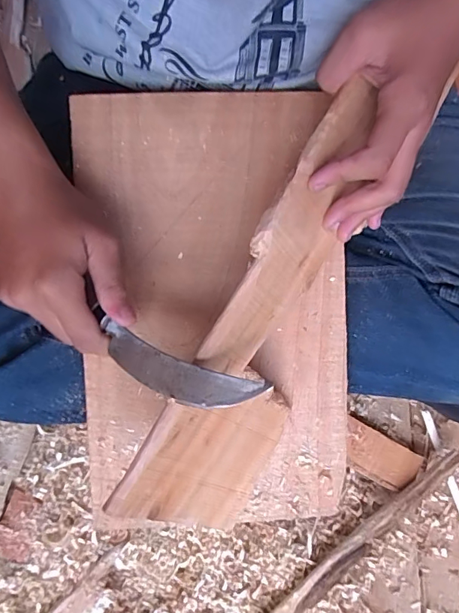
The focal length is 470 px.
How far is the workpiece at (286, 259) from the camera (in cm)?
31.5
